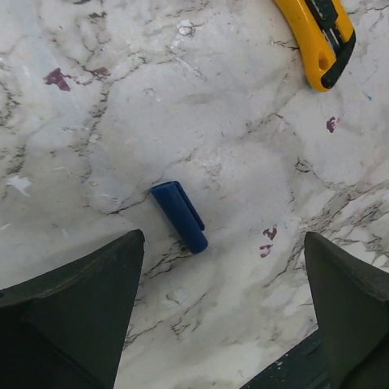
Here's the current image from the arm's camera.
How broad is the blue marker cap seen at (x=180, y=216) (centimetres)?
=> I'd estimate 1.4 centimetres.
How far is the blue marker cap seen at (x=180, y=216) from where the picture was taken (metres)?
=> 0.160 metres or so.
